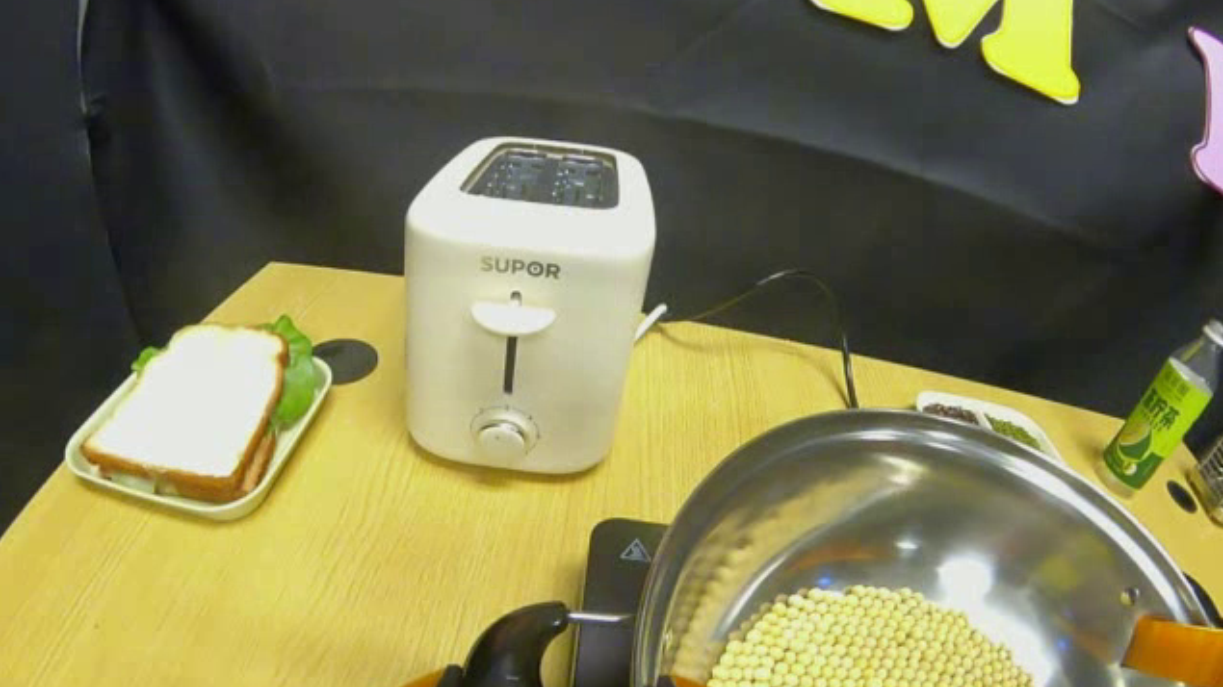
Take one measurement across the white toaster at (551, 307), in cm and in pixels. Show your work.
Actual size ≈ 10.6 cm
Edge pixels: (407, 289), (638, 318)
Size in the image = √((638 − 407)² + (318 − 289)²) = 233 px
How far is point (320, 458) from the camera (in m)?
0.319
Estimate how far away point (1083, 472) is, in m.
0.429
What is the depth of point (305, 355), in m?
0.347
